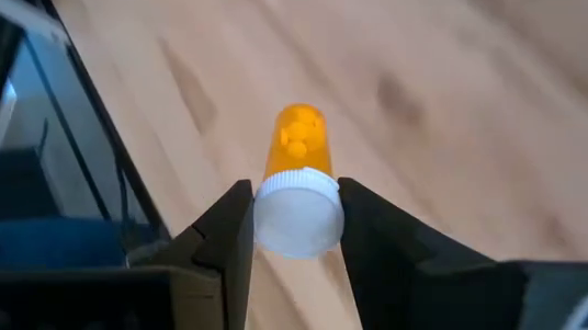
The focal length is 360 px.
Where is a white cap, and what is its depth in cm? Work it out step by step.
Location: (298, 214)
Edge pixels: (296, 170), (301, 258)
Size in pixels = √((301 - 296)² + (258 - 170)²) = 88 px
Actual size ≈ 2.5 cm
Distance = focal length · actual size / size in pixels = 360 · 2.5 / 88 = 10.2 cm
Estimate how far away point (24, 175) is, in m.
2.324
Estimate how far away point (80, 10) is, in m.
0.429
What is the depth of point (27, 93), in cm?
254.2
